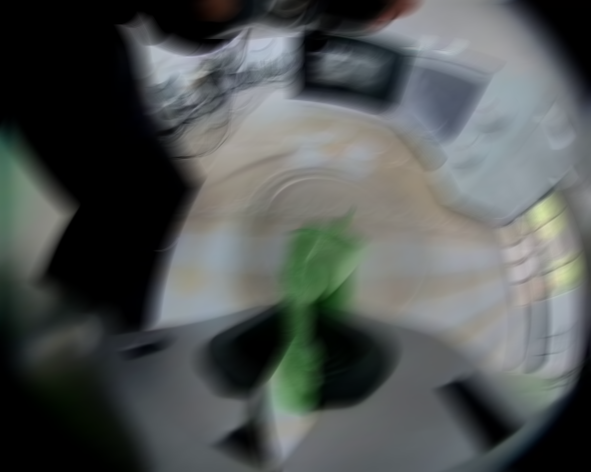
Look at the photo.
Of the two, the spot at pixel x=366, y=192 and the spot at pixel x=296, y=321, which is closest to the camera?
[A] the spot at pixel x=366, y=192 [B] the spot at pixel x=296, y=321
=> B
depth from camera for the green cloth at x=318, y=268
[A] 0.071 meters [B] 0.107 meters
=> B
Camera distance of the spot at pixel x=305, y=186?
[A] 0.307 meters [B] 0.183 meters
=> B
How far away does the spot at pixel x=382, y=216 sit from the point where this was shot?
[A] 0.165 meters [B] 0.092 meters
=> A
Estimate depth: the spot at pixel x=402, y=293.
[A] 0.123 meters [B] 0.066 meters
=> A
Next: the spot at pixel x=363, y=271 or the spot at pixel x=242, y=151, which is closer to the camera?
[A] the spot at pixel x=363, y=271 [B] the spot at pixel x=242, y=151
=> A
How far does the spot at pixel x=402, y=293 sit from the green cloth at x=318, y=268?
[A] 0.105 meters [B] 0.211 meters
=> A
